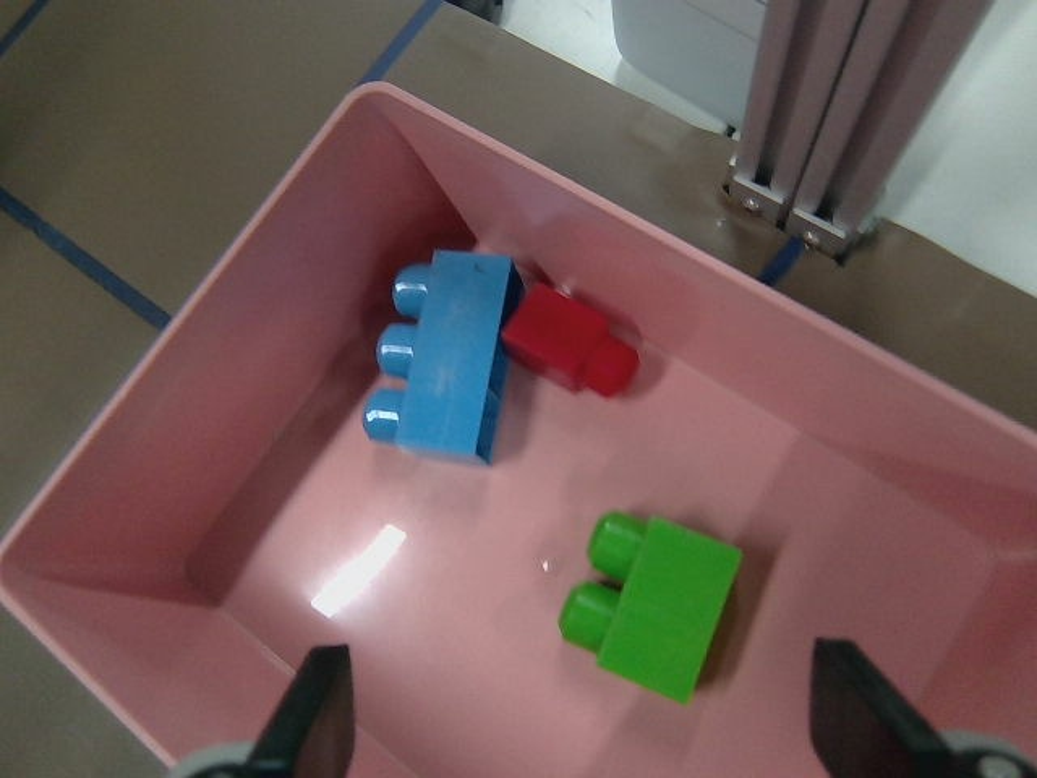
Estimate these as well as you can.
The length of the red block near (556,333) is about 6 centimeters.
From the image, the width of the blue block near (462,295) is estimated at 6 centimeters.
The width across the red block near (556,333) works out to 4 centimeters.
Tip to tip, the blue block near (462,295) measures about 9 centimeters.
